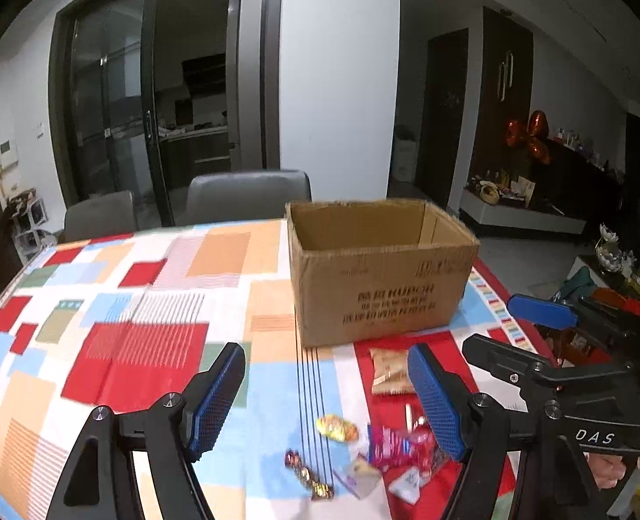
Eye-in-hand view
(1) Is the spot at (373, 364) further away from the camera than the spot at (418, 487)? Write 1 for yes and 0 for no.
Solution: 1
(2) How much farther than the spot at (421, 360) is the spot at (136, 185) from the camera? Use a full sentence.
Solution: Relative to the spot at (421, 360), the spot at (136, 185) is further back by 128.5 cm.
(3) From this vantage point, how far off is the spot at (454, 209)? Use a full sentence.
Solution: Along the camera's viewing axis, the spot at (454, 209) is 254.1 cm out.
(4) Checking: how far is the spot at (153, 102) from the spot at (116, 408)? Use a full sentence.
Solution: The real-world distance between the spot at (153, 102) and the spot at (116, 408) is approximately 155.7 cm.
